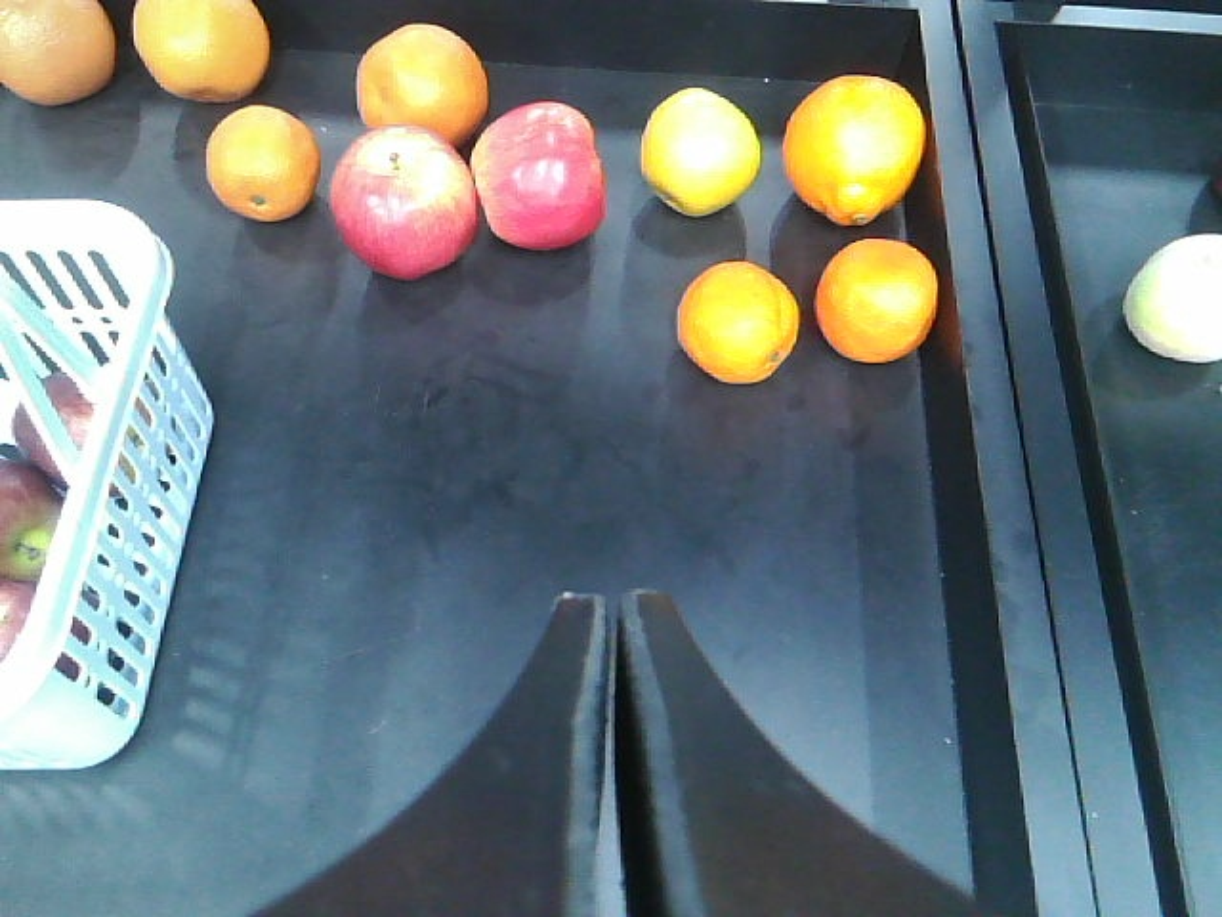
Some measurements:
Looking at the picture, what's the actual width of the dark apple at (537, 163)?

3.1 in

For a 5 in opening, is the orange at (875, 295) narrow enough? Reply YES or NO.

YES

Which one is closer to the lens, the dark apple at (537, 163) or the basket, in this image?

the basket

